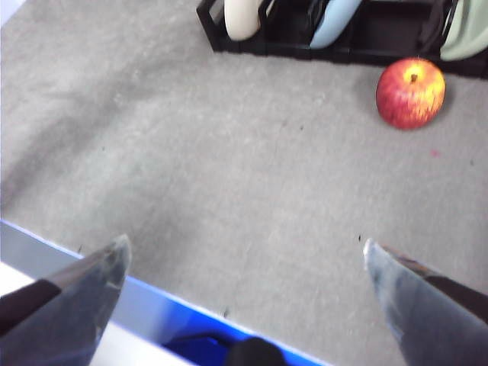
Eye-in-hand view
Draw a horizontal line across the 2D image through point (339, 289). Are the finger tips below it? no
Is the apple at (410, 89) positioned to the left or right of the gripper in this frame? right
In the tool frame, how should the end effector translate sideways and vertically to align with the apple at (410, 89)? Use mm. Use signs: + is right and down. 169, -32
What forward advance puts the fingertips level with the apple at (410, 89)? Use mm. 256
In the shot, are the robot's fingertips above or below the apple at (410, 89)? below
